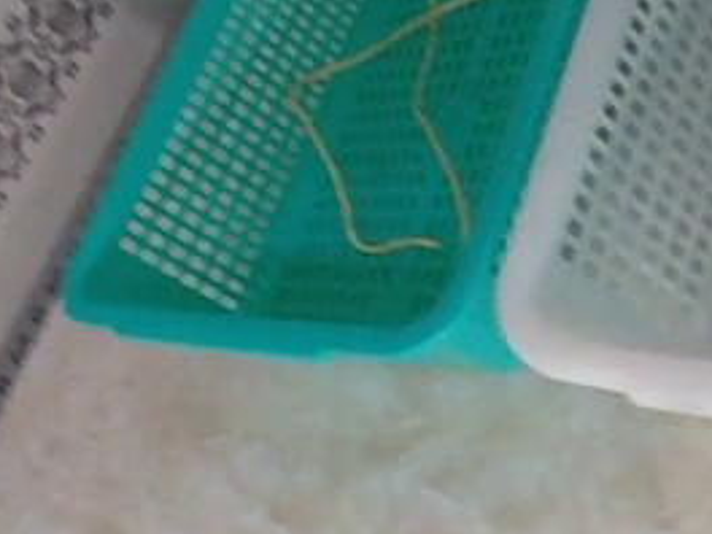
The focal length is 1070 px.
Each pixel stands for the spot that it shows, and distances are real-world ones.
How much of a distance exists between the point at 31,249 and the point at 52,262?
2.2 centimetres

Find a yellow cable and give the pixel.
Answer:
[430,14]

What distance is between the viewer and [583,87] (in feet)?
1.349

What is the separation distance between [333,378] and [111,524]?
16.1 centimetres

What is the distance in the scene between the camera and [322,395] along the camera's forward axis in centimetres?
55.8

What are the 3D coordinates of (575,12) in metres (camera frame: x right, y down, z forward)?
(0.090, -0.105, 0.432)

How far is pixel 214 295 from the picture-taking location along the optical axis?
1.982ft

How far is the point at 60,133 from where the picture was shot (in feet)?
2.753

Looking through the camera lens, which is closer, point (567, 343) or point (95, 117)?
point (567, 343)

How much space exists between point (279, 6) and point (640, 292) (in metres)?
0.321

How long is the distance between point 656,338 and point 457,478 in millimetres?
117

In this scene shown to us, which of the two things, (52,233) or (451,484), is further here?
(52,233)

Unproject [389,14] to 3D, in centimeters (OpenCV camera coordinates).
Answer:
(2.2, -15.9, 66.7)

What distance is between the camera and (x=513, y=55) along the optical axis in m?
0.585

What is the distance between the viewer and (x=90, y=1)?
84.7 cm

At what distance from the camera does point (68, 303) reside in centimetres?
54.7

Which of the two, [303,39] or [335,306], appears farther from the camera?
[303,39]

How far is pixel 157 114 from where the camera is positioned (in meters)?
0.592
